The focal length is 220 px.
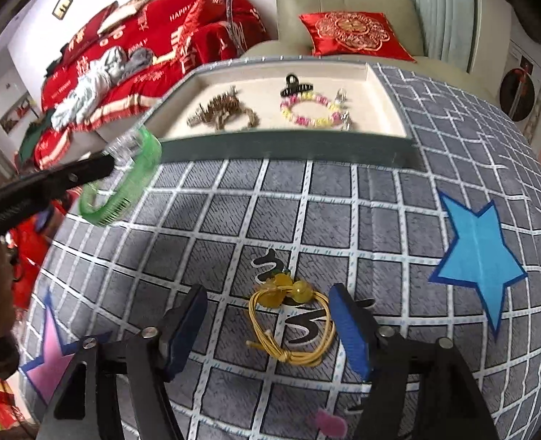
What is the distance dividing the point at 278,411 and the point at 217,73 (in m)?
0.433

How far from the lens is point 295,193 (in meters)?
0.175

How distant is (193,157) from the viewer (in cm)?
20.9

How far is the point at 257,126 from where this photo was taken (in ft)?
0.747

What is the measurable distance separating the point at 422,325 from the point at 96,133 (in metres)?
1.649

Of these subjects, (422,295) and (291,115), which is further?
(291,115)

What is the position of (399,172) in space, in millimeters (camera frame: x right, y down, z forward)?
(116, -45, 174)

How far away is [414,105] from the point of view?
0.774ft

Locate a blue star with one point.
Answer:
(479, 252)

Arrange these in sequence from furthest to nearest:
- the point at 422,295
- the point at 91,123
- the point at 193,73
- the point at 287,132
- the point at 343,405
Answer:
the point at 91,123, the point at 193,73, the point at 287,132, the point at 422,295, the point at 343,405

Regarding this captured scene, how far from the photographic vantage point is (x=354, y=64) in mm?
261

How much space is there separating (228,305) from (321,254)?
0.229ft

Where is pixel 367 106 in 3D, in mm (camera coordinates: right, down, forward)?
(122, -143, 234)

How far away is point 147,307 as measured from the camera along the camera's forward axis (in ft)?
0.455

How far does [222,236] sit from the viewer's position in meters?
0.163

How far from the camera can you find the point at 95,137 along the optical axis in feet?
3.442

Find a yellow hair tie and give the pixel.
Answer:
(291, 324)

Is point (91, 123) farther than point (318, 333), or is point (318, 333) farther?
point (91, 123)

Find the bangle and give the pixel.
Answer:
(123,187)

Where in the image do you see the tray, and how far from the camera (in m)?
(287,149), 0.185 m

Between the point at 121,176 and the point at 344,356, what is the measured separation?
0.302 metres
